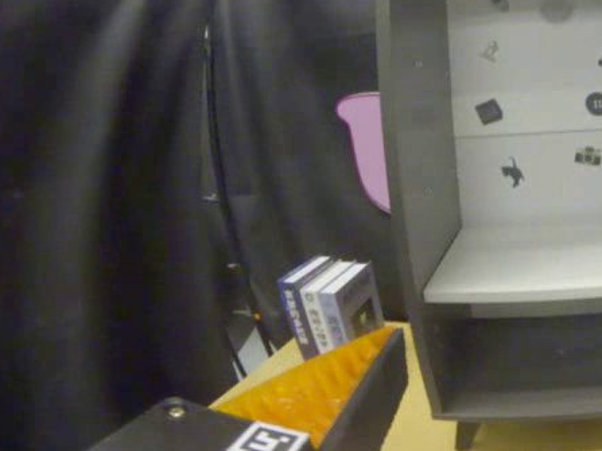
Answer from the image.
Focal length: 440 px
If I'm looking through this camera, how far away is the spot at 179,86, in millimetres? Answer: It's about 930 millimetres away.
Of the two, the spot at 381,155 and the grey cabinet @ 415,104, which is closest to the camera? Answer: It looks like the grey cabinet @ 415,104 is nearer.
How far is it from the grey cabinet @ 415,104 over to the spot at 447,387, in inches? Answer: I get 15.2 inches.
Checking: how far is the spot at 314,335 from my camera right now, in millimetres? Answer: Close to 727 millimetres.
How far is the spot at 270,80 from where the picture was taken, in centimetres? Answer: Its depth is about 90.2 centimetres.
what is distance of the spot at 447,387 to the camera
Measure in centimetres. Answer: Its depth is about 49.9 centimetres.
